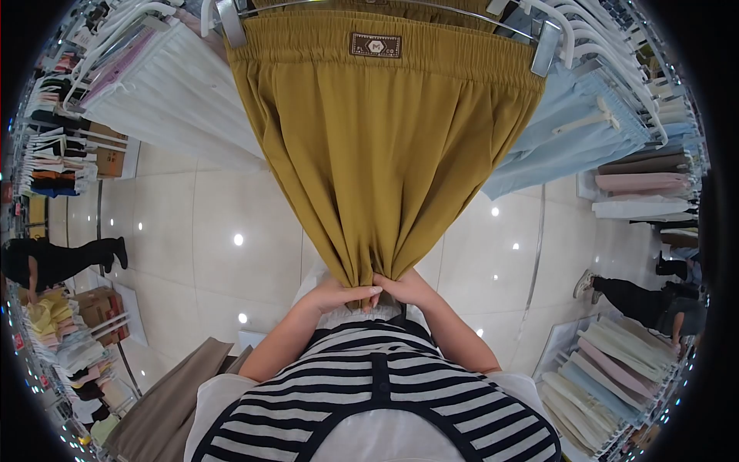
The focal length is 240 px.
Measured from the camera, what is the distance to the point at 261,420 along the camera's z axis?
0.16 m

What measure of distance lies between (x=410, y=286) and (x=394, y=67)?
0.979 feet

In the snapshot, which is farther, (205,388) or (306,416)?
(205,388)

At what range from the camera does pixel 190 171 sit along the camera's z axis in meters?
1.22

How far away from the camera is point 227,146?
27.04 inches

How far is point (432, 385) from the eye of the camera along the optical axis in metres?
0.21

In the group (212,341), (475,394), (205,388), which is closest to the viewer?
(475,394)

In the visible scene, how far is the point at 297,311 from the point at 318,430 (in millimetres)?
225

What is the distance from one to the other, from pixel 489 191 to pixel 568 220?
3.000 feet

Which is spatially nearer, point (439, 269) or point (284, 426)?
point (284, 426)

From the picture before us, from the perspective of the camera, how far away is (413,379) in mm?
220

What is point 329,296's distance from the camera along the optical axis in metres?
0.35

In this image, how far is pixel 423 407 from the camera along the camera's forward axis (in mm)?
181

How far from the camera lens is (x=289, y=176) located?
249 mm

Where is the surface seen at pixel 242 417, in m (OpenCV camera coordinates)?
(-0.109, 0.179, 0.155)

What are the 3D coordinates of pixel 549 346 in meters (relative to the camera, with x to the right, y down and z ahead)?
(1.510, 0.892, 1.206)

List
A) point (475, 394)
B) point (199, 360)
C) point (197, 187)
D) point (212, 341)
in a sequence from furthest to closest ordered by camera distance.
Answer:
point (197, 187), point (212, 341), point (199, 360), point (475, 394)

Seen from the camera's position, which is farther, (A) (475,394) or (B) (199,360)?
(B) (199,360)

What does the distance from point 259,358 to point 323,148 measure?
0.33 m

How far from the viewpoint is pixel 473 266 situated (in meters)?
1.24

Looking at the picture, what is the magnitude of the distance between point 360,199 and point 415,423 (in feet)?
0.84

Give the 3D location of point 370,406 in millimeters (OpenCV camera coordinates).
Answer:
(14, 171, 186)

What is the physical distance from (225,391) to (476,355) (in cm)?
38.6
